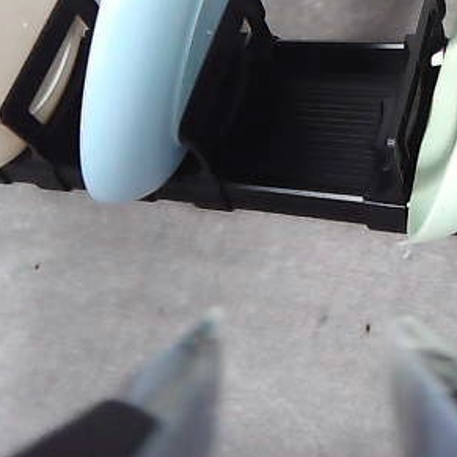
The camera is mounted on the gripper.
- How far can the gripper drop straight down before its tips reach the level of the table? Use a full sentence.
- The fingertips are 0.213 metres off the table.
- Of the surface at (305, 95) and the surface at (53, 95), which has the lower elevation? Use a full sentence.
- The one that's lower is the surface at (305, 95).
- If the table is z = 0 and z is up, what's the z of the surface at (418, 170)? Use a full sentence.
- The surface at (418, 170) is 0.018 metres above the table.
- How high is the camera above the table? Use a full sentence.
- The lens's height over the table is 0.336 metres.
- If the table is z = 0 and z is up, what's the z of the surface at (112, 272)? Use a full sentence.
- The surface at (112, 272) is 0.000 metres above the table.
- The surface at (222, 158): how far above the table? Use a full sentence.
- Relative to the table, the height of the surface at (222, 158) is 0.026 metres.
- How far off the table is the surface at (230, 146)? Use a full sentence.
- Relative to the table, the height of the surface at (230, 146) is 0.023 metres.
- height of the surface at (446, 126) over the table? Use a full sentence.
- Relative to the table, the height of the surface at (446, 126) is 0.023 metres.
